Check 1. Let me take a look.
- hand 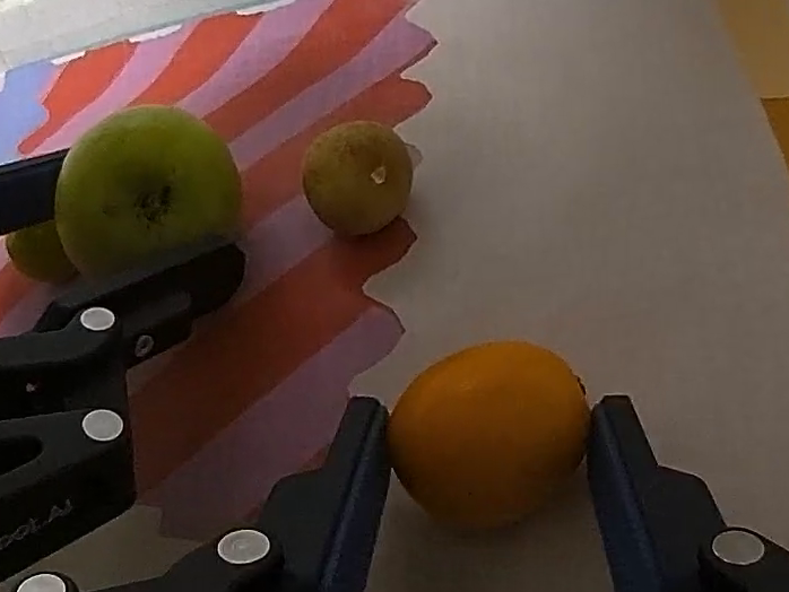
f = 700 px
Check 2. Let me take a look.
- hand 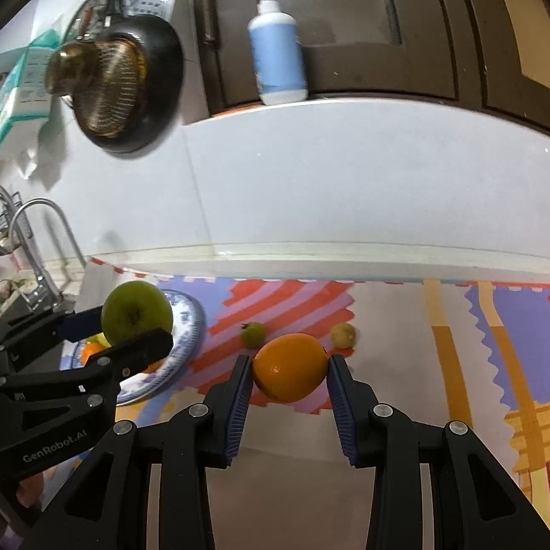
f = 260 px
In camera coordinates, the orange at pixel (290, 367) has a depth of 10.5 cm.
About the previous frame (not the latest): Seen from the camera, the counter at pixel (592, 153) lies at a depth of 18.1 cm.
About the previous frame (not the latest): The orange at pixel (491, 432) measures 3.4 cm across.
